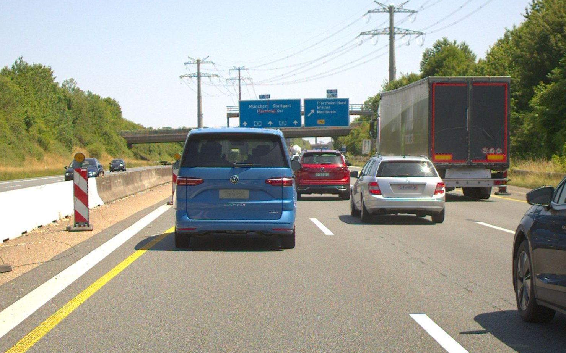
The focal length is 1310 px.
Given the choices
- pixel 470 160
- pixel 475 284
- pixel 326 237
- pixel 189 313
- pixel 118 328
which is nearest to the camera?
pixel 118 328

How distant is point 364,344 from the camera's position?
34.0 feet

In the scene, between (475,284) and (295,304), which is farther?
(475,284)

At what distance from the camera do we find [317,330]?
1118 cm

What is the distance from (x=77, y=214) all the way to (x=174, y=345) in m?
20.2

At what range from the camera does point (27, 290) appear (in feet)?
46.1

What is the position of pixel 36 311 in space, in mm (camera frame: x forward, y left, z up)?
(12203, 2305, -1260)

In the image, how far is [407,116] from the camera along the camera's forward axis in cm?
4952

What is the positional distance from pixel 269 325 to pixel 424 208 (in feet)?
52.7

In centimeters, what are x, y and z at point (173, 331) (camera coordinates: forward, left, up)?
(1096, 91, -129)

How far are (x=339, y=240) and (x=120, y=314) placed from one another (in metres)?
10.5

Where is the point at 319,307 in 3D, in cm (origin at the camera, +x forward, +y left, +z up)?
(1269, -35, -126)

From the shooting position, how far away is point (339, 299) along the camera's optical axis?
13.6m

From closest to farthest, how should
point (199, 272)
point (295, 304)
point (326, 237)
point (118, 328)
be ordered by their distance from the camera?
point (118, 328) → point (295, 304) → point (199, 272) → point (326, 237)

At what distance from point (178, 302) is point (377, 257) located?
6.08 meters

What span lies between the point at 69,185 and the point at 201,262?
12952mm

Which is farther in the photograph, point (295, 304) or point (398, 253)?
point (398, 253)

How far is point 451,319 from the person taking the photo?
39.1 ft

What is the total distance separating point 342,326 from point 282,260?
6.68m

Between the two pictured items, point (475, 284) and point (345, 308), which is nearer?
point (345, 308)

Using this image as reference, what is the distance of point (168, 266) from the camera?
671 inches

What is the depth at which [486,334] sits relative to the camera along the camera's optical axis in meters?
11.0

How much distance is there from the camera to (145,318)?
11753 mm
